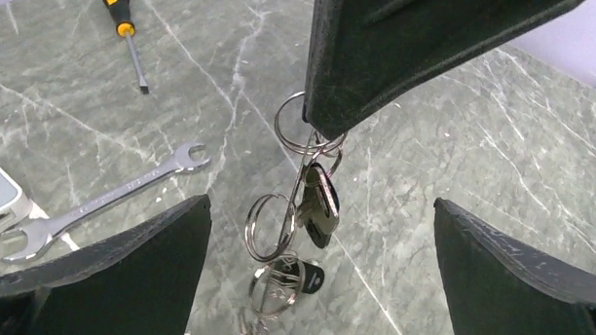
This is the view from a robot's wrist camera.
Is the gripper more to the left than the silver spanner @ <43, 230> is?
no
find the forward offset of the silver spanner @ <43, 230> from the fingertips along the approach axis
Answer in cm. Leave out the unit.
7.5
